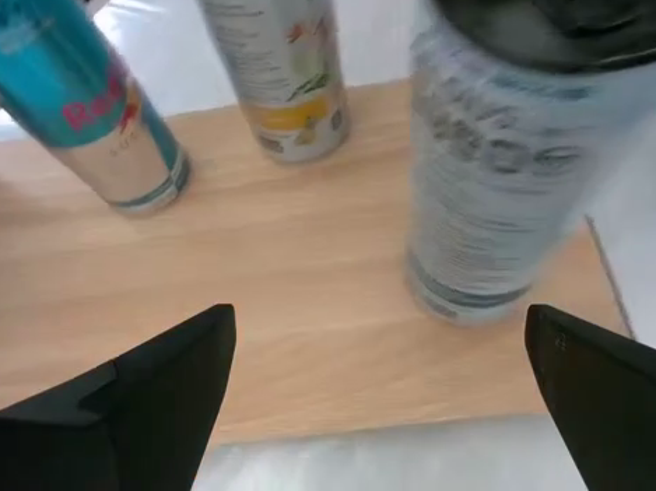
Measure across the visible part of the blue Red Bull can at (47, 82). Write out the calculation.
Physical size ≈ 4.9 cm
Opposite edges: (14, 118), (97, 28)
Size in the image = √((97 − 14)² + (118 − 28)²) = 122 px
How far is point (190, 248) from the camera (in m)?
0.25
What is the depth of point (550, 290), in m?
0.22
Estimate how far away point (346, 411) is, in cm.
20.2
